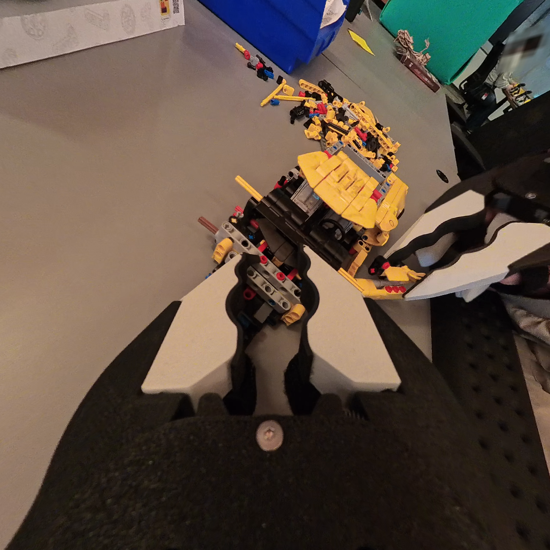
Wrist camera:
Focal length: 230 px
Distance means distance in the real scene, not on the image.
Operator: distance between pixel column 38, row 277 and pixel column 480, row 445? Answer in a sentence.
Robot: The 3D distance between pixel column 38, row 277 and pixel column 480, row 445 comes to 316 millimeters.
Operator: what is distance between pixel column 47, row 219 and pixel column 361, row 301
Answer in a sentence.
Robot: The Euclidean distance from pixel column 47, row 219 to pixel column 361, row 301 measures 176 millimeters.
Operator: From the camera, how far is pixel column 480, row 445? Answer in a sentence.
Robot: The distance from the camera to pixel column 480, row 445 comes out to 178 millimeters.
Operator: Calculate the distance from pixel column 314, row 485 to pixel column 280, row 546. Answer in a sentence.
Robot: The 3D distance between pixel column 314, row 485 and pixel column 280, row 546 comes to 10 millimeters.
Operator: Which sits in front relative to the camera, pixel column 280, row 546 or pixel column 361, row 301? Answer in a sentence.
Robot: Of pixel column 280, row 546 and pixel column 361, row 301, the one in front from the camera's view is pixel column 280, row 546.
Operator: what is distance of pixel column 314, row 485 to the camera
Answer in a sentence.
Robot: From the viewpoint of this photo, pixel column 314, row 485 is 43 millimeters away.
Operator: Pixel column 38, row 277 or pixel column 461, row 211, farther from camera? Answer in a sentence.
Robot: Measured from the camera, the farther of pixel column 38, row 277 and pixel column 461, row 211 is pixel column 461, row 211.
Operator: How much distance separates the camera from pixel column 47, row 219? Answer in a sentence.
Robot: Relative to the camera, pixel column 47, row 219 sits at a depth of 133 millimeters.
